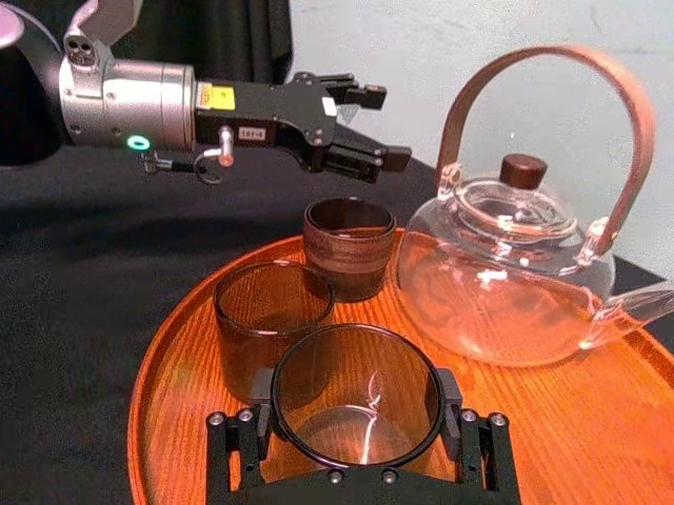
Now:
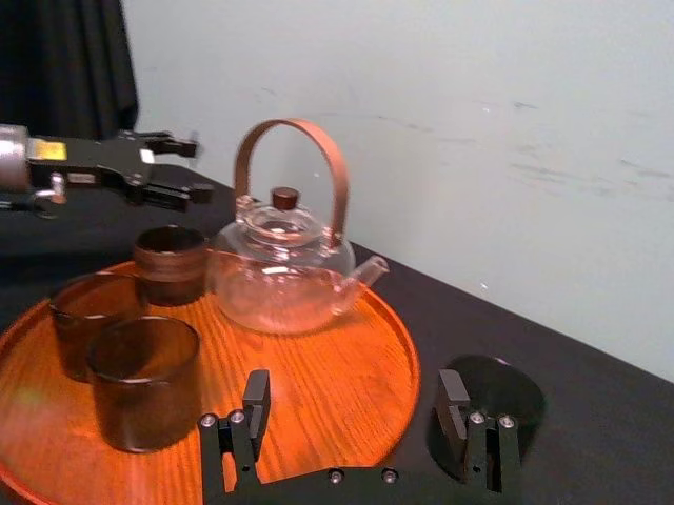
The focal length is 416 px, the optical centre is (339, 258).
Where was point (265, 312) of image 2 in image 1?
[474, 330]
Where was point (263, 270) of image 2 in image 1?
[479, 274]
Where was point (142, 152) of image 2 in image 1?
[324, 100]
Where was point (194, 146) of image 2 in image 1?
[382, 95]
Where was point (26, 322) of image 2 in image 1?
[187, 308]
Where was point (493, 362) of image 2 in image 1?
out of view
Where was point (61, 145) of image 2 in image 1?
[230, 91]
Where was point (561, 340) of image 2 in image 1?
out of view
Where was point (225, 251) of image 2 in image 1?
[423, 240]
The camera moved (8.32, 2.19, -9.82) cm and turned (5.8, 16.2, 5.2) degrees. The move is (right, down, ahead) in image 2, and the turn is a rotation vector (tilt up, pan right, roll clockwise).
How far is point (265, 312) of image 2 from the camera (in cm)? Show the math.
Same point in image 1: (474, 330)
Lens distortion: small
Without the rotation = (474, 330) rotated by (-5.8, -16.2, -5.2) degrees = (361, 363)
Parallax in x = 361 - 265 = 96 px
Pixels from centre = 361 - 339 = 22 px
Depth = (focal length × move right - pixels from centre × move ahead) / parallax = (416 × 8.32 - 22 × (-9.82)) / 96 = (3461.12 - (-216.04)) / 96 = 3677.16 / 96 = 38.3 cm
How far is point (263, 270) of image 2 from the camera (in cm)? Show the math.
Same point in image 1: (479, 274)
Lens distortion: small
Without the rotation = (479, 274) rotated by (-5.8, -16.2, -5.2) degrees = (360, 308)
Parallax in x = 360 - 263 = 97 px
Pixels from centre = 360 - 339 = 21 px
Depth = (focal length × move right - pixels from centre × move ahead) / parallax = (416 × 8.32 - 21 × (-9.82)) / 97 = (3461.12 - (-206.22)) / 97 = 3667.34 / 97 = 37.8 cm
